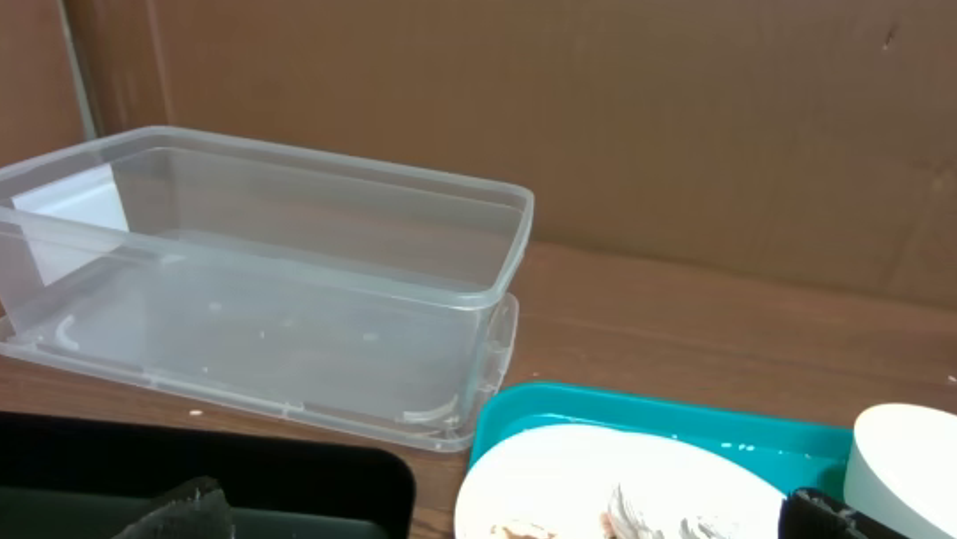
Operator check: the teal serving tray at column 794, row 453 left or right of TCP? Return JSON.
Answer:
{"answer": "right"}
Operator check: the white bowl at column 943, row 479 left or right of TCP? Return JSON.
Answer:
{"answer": "right"}
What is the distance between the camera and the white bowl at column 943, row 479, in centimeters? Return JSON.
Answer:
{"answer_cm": 30.9}
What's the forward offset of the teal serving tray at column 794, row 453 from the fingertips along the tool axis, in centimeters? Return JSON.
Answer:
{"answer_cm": 22.0}
